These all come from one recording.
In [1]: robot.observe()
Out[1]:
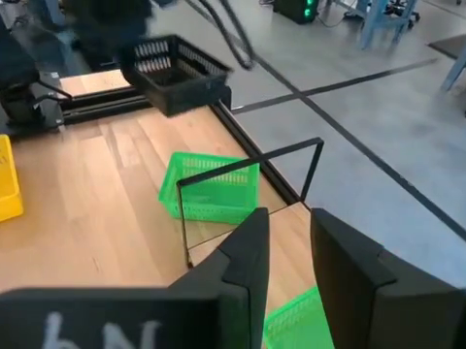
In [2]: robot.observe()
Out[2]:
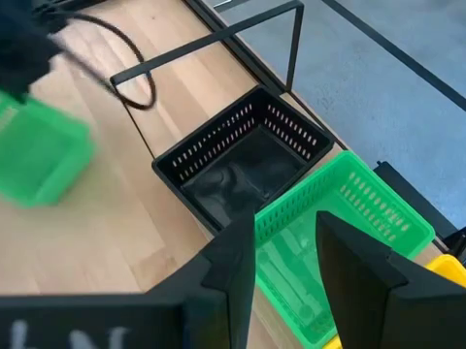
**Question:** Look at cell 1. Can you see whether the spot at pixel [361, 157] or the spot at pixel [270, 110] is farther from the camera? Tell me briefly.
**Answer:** The spot at pixel [270, 110], it's more distant.

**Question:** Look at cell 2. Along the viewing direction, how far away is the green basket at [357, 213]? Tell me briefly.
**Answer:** About 0.34 metres from the camera.

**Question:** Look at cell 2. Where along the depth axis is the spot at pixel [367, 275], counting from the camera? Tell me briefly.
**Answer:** It's roughly 0.07 metres from the lens.

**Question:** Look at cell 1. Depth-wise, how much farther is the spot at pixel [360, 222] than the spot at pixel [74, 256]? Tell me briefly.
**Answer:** Around 1.00 metres deeper.

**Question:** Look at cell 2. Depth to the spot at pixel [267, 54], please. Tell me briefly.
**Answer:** 1.58 metres or so.

